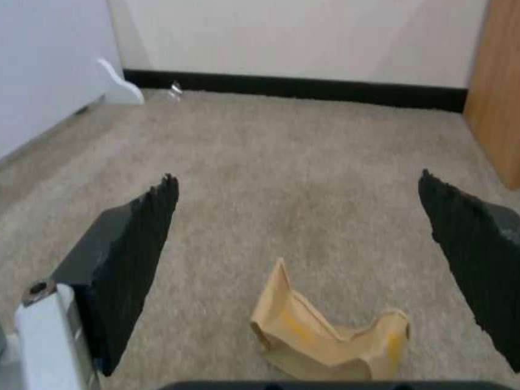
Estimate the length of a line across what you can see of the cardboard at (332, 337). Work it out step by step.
Physical span ~ 15.0 cm
Opposite edges: (256, 304), (397, 365)
Span in pixels = sqrt((397 - 256)**2 + (365 - 304)**2) = 154 px
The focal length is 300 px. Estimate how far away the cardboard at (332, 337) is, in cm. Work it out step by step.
Depth = focal length * physical span / span in pixels = 300 * 15.0 / 154 = 29.2 cm
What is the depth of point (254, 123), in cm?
84.5
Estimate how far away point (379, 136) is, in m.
0.77
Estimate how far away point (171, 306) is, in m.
0.43
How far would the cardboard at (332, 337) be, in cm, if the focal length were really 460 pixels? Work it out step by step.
Depth = focal length * physical span / span in pixels = 460 * 15.0 / 154 = 44.8 cm
